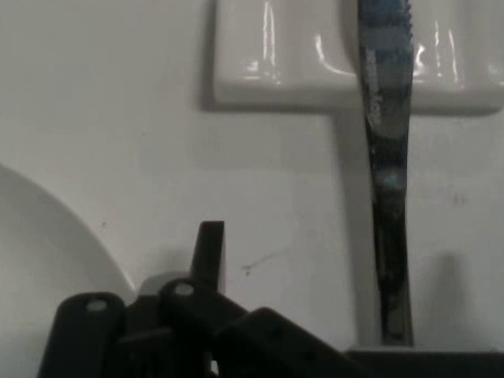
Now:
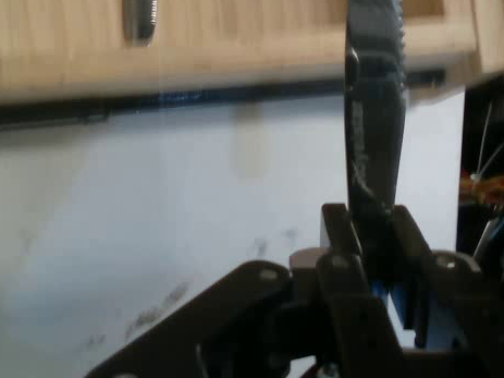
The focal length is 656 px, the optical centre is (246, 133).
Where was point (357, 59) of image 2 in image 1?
moved
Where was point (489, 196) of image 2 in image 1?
out of view
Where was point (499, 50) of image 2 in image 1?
out of view
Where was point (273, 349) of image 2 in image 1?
moved
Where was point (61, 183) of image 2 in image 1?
out of view
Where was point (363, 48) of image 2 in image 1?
moved
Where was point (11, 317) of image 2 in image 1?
out of view
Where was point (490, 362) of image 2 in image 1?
on the gripper
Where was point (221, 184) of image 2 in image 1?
out of view
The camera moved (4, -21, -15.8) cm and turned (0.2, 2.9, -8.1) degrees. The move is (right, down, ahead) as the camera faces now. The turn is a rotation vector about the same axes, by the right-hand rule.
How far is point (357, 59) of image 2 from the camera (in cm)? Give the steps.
Match in image 1: it moved, so can't triangulate
Estimated depth ≈ 16.4 cm
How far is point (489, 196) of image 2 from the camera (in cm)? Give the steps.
Match in image 1: out of view, so can't triangulate
Estimated depth ≈ 70.8 cm
